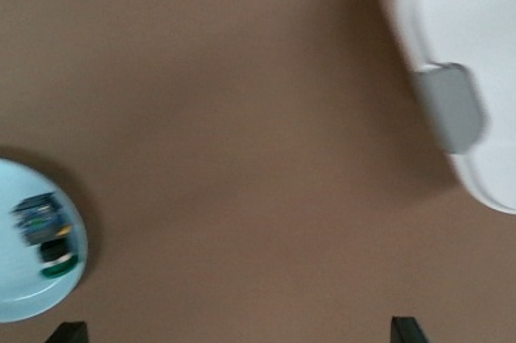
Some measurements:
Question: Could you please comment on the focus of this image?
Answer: The image is somewhat blurry, with soft edges on the objects.

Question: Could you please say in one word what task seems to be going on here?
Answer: Sorting

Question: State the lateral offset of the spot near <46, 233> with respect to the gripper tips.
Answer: 20.8 cm to the left

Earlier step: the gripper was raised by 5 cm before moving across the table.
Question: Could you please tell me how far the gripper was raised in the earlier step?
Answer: 5 cm

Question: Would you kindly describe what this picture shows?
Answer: A plain brown surface is seen from above, with a light blue round dish holding small electronic-looking parts at the left, part of a white container with a grey patch at the upper right, and two dark gripper tips at the bottom edge.

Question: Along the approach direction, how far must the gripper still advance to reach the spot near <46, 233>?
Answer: around 31.4 cm

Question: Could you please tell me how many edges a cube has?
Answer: 12 edges

